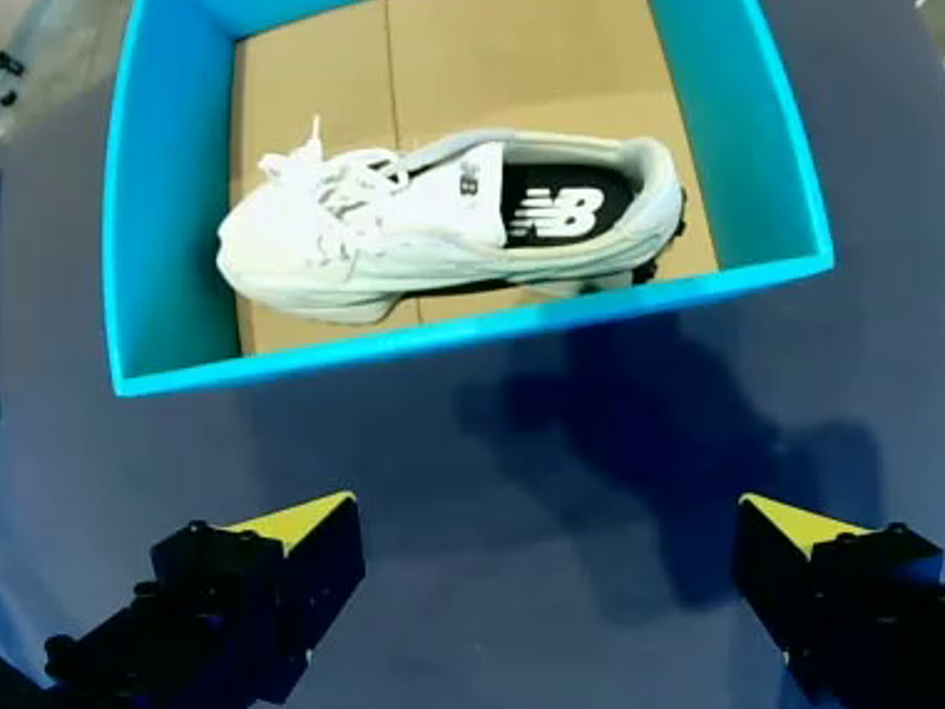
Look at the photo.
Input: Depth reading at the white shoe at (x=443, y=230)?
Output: It's 9.6 in away.
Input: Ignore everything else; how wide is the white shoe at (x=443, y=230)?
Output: Roughly 3.2 in.
